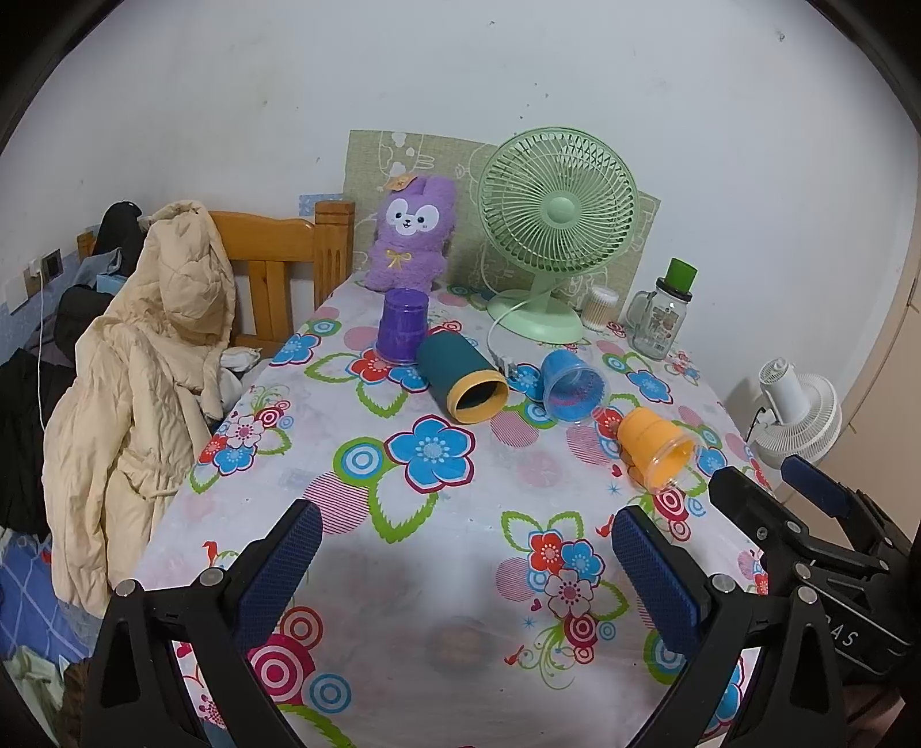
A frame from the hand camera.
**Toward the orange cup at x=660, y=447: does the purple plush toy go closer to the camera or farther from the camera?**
closer

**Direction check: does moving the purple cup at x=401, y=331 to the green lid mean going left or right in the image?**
right

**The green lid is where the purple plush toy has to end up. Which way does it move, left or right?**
right

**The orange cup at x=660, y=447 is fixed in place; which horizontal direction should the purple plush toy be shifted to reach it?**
right

